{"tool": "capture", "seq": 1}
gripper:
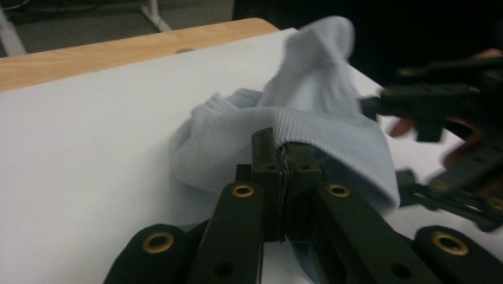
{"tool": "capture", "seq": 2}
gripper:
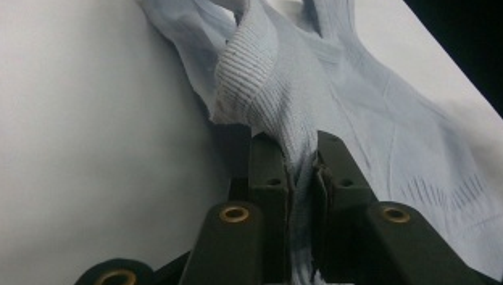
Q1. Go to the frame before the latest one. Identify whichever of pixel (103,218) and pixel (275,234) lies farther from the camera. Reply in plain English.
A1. The farther one is pixel (103,218).

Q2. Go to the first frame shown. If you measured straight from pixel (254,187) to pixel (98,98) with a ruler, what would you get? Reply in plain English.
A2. approx 11.5 in

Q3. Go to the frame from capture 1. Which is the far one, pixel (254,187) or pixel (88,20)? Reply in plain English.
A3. My answer is pixel (88,20).

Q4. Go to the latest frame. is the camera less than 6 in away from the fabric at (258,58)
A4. Yes.

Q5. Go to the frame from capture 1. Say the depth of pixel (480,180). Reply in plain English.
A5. It's roughly 5.5 in from the lens.

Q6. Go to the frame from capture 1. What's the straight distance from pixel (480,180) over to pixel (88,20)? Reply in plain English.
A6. It comes to 74.2 in.

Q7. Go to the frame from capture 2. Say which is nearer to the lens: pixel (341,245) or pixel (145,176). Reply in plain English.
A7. That would be pixel (341,245).

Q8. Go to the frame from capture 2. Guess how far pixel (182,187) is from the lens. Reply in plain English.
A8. Pixel (182,187) sits about 7.0 in away.

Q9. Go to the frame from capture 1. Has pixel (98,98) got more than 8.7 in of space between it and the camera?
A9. Yes.

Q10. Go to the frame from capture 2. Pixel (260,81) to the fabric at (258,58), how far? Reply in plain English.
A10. Around 0.3 in, point to point.

